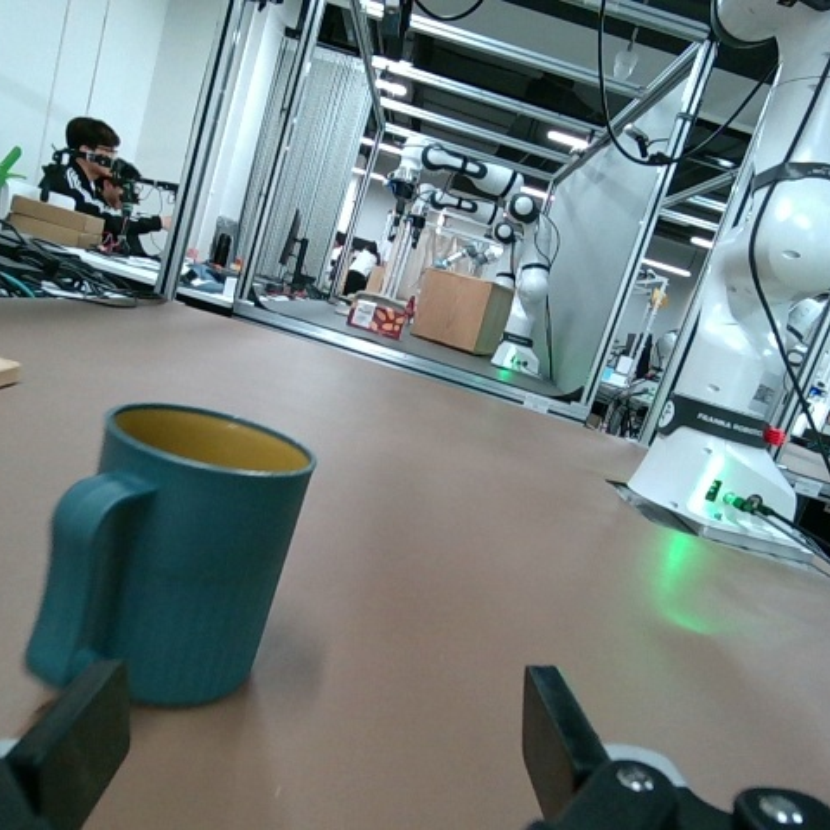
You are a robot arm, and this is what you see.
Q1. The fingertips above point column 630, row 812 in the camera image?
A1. Yes.

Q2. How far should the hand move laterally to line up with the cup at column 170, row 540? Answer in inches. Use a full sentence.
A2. The arm's lateral step to align the jaws with the cup at column 170, row 540 is 2.3 in left.

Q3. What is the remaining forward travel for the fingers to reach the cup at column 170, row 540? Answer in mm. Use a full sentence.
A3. The axial distance from the jaws to the cup at column 170, row 540 is 69 mm.

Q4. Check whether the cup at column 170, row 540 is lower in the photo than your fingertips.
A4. No.

